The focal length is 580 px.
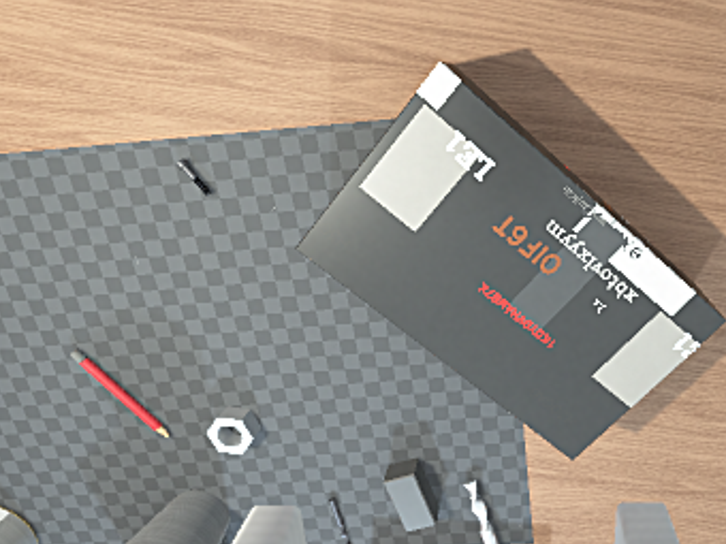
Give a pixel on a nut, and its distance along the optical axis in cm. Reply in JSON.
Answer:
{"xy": [231, 438], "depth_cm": 51.7}

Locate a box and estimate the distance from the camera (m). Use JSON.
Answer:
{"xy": [509, 265], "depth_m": 0.343}

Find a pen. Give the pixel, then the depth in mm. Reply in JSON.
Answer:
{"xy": [118, 391], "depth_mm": 526}

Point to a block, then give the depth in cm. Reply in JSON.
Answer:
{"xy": [411, 493], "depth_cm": 47.4}

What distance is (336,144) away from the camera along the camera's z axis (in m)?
0.422

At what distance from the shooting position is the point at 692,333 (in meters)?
0.326

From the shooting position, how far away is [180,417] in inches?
20.85

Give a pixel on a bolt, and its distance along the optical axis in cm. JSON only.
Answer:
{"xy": [193, 176], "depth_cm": 45.0}

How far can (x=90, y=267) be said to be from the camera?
0.502 metres

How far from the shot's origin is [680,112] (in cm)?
35.3

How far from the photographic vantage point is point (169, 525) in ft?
1.654
